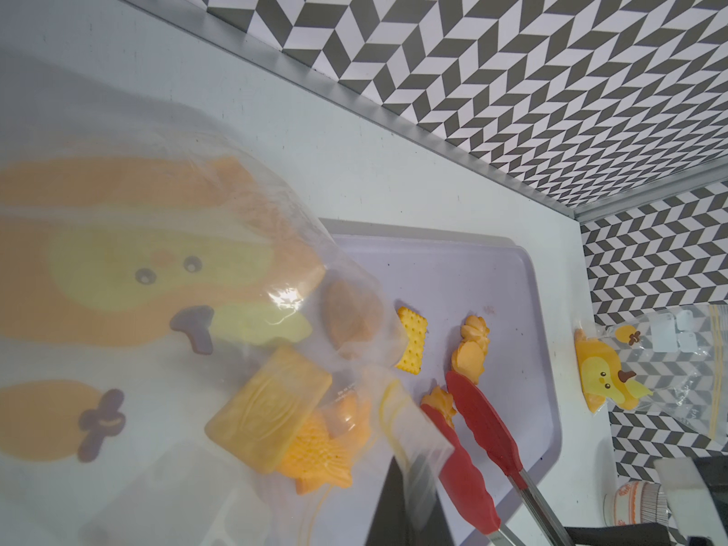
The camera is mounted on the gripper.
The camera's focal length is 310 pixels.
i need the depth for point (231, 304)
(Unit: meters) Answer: 0.183 meters
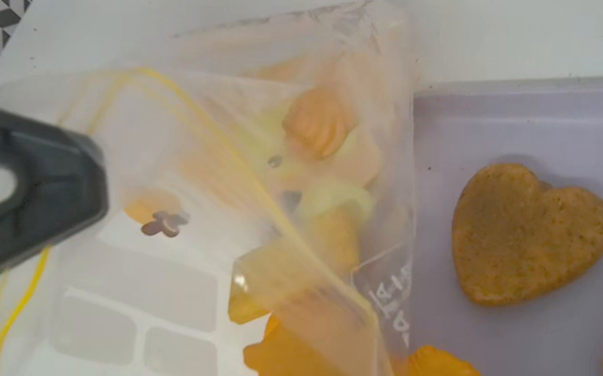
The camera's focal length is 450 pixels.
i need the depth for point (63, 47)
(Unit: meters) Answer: 0.415 meters
